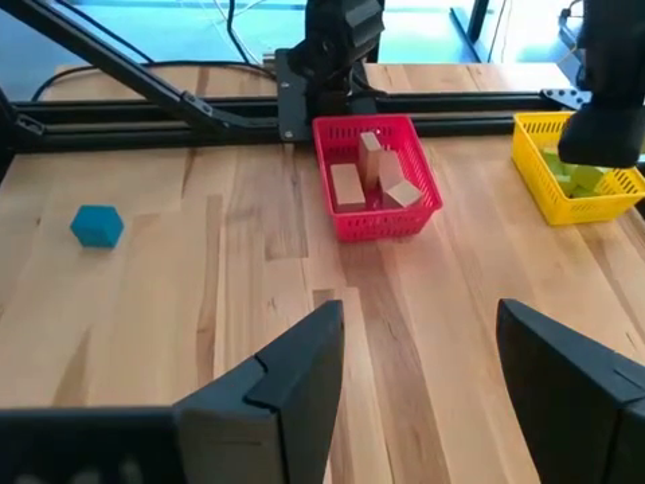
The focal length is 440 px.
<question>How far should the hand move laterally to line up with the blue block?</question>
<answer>11.1 inches to the left</answer>
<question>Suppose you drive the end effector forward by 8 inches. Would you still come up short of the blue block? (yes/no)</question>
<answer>yes</answer>
